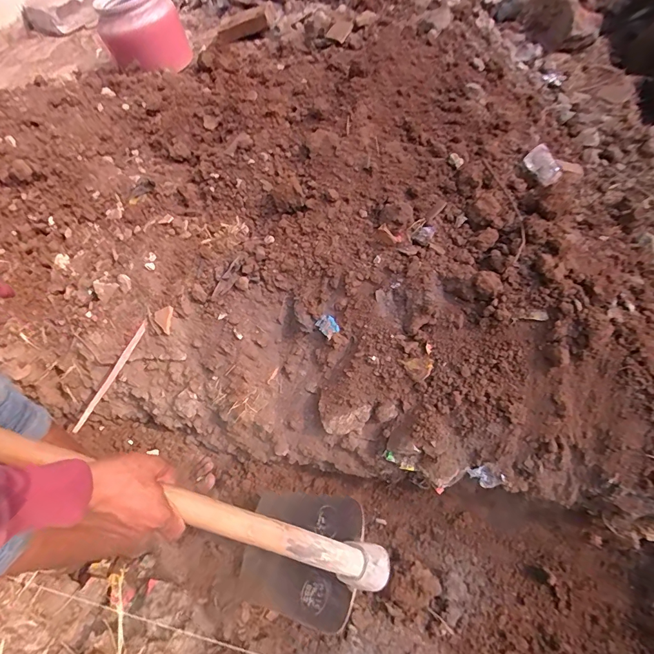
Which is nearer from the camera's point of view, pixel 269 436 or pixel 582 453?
pixel 582 453

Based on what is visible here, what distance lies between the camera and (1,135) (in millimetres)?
833

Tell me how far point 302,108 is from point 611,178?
0.743m

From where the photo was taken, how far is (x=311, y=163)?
72.6cm

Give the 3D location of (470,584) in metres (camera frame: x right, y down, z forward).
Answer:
(0.278, 0.498, 0.739)

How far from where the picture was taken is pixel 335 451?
0.736 metres

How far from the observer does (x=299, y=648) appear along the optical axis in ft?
2.020

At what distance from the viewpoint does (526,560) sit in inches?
29.57

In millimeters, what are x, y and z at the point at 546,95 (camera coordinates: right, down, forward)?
(624, -657, 1084)

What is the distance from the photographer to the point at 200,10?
5.224 feet

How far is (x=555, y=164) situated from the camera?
2.573 feet

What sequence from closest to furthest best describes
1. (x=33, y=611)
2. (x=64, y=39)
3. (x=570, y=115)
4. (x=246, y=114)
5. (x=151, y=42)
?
(x=33, y=611), (x=246, y=114), (x=570, y=115), (x=151, y=42), (x=64, y=39)

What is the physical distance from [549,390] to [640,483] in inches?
7.61

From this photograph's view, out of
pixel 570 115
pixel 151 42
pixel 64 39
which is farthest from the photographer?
pixel 64 39

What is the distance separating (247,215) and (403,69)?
0.441 metres

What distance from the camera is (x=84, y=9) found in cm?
161.2

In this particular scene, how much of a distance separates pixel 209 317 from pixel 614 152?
1043 millimetres

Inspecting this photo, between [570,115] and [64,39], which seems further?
[64,39]

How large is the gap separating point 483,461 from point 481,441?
3.6 cm

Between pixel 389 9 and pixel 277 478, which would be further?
pixel 389 9

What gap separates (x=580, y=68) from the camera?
1109 millimetres

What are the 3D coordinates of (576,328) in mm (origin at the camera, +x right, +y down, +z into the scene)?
(372, 2, 569)

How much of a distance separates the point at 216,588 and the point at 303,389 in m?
0.350
